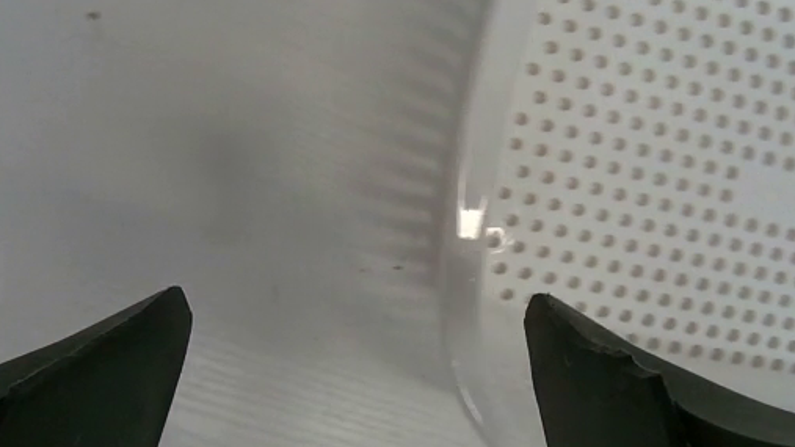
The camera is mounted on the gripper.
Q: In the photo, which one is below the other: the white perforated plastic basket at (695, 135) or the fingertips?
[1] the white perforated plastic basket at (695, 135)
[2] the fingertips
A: 2
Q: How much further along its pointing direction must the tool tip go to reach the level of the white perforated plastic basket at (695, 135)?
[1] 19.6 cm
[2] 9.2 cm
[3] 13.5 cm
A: 3
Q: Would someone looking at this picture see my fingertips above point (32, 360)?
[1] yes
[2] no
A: 1
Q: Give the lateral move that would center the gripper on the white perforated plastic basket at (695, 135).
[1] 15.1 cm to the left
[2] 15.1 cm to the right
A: 2
